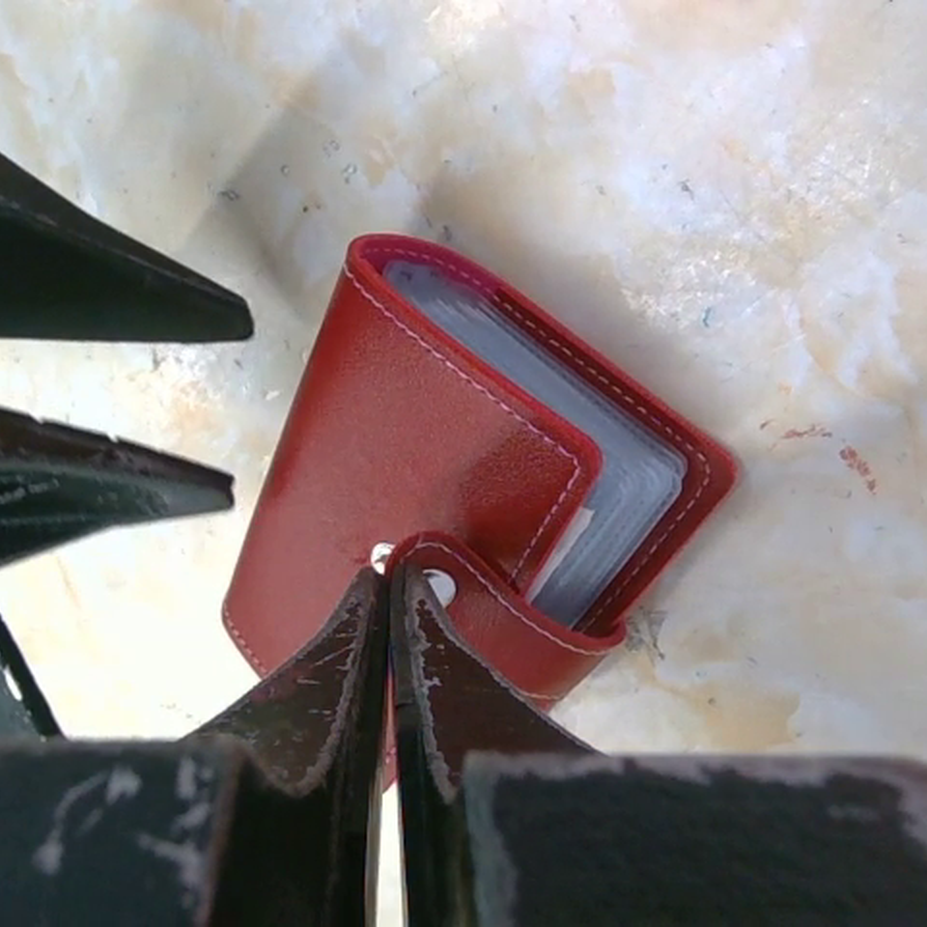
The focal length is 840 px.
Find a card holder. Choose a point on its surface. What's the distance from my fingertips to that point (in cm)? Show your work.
Where the fingertips would meet: at (391, 584), depth ≈ 14.9 cm
Card holder: at (439, 472), depth ≈ 15.1 cm
Ahead = object depth − fingertip depth = 15.1 − 14.9 = 0.2 cm
Right of the fingertips ≈ 0.9 cm
Down from the fingertips ≈ -2.0 cm
Distance = √(ahead² + right² + down²) = √(0.2² + 0.9² + (-2.0)²) = 2.2 cm
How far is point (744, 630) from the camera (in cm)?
15.6
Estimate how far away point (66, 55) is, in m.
0.228
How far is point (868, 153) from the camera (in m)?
0.124
